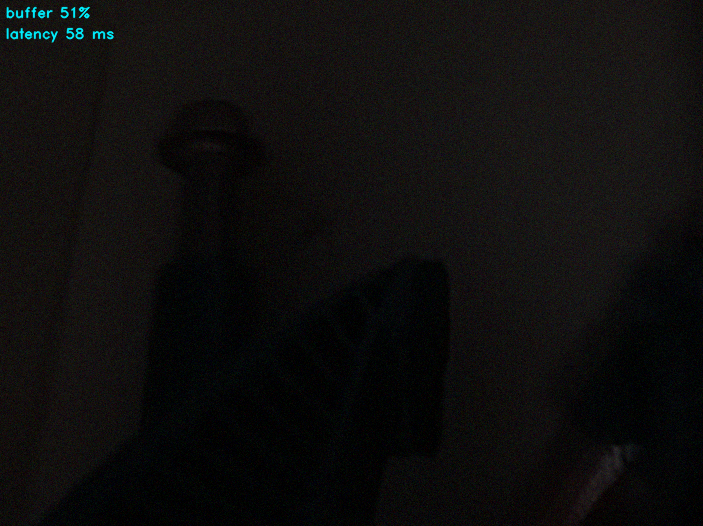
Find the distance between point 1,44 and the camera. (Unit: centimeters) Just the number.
25.1
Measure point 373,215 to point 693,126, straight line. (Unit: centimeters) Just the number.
6.4
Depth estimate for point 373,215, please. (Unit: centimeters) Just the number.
24.2
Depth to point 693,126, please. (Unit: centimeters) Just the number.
22.2
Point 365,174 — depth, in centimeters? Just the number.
24.6
